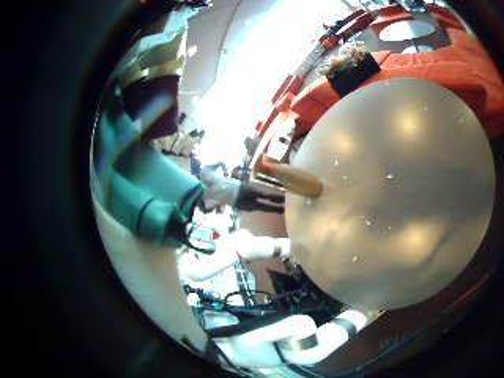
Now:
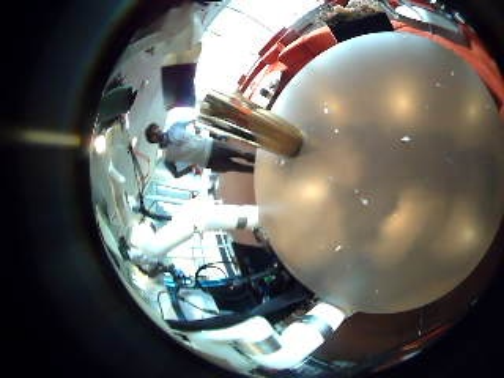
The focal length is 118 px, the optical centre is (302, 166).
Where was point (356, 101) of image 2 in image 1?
[357, 153]
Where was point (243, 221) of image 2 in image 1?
[278, 250]
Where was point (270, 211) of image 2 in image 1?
[300, 241]
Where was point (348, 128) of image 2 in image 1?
[353, 174]
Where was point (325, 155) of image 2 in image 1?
[339, 195]
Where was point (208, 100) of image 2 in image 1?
[261, 165]
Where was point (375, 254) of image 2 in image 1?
[382, 259]
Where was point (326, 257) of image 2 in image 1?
[348, 269]
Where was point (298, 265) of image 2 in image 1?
[326, 281]
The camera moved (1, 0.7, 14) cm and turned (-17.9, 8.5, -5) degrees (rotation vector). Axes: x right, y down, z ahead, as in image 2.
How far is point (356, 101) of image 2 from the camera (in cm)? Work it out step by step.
In image 1: (357, 153)
Lens distortion: too large to triangulate
Estimated depth ~ 26.2 cm
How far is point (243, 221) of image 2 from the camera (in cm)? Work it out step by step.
In image 1: (278, 250)
Lens distortion: too large to triangulate
Estimated depth ~ 40.5 cm
